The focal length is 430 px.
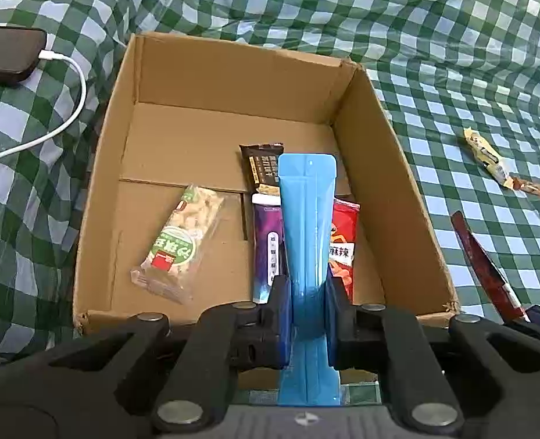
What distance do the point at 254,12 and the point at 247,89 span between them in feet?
0.894

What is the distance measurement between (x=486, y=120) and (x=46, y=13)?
2.401 ft

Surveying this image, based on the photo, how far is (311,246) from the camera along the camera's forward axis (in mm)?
159

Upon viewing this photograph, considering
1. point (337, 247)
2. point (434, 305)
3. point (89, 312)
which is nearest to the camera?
point (89, 312)

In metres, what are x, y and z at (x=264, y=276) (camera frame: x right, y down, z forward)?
(-0.005, 0.052, 0.395)

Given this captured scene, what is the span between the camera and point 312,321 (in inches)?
5.79

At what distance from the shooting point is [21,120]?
1.045ft

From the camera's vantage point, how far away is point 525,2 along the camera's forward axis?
682 mm

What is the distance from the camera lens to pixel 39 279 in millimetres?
331

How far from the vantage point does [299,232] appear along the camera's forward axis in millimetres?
161

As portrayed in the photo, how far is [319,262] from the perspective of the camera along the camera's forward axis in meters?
0.157

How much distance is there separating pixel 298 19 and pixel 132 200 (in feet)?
1.569

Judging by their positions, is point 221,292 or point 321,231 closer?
point 321,231

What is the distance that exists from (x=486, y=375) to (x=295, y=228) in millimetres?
100

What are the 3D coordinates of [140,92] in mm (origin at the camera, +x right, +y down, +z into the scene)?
(-163, -154, 504)

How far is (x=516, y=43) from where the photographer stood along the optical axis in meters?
0.731

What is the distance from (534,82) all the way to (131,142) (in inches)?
32.57

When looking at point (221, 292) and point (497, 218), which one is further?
point (497, 218)

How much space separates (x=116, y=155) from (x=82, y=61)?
0.115 metres

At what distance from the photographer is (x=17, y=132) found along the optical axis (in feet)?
1.023

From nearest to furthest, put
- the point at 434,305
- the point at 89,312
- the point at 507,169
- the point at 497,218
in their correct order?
1. the point at 89,312
2. the point at 434,305
3. the point at 497,218
4. the point at 507,169

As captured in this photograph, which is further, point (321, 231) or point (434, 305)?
point (434, 305)

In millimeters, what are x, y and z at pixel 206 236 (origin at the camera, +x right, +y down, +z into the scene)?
(-59, 16, 402)
